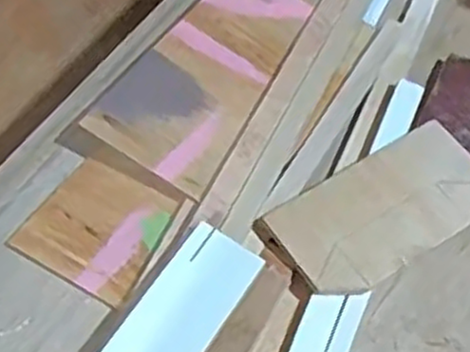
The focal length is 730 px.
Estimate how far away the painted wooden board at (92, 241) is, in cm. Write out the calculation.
Edge pixels: (47, 197), (150, 258)
Real size ≈ 13.2 cm
Size in pixels = √((150 − 47)² + (258 − 197)²) = 120 px
Depth = focal length × real size / size in pixels = 730 × 13.2 / 120 = 80.3 cm
